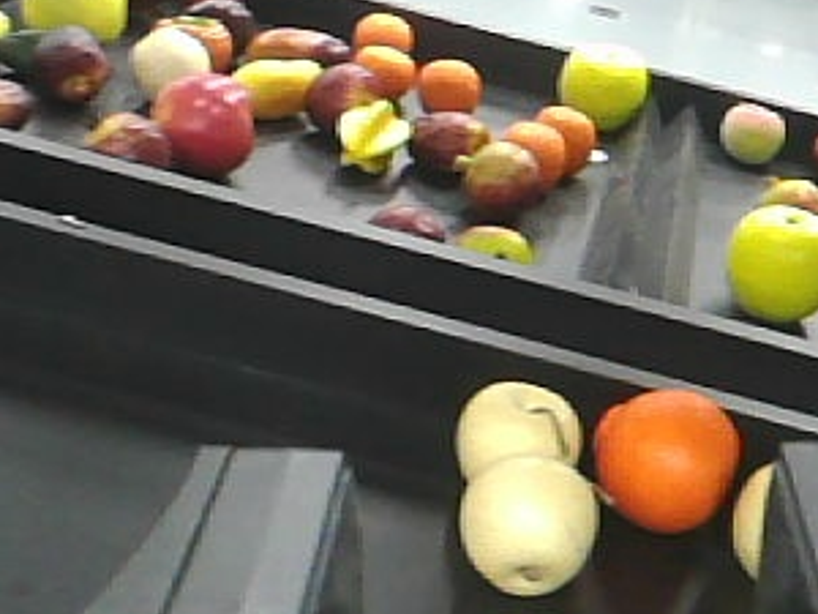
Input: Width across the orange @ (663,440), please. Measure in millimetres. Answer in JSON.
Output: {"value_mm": 92}
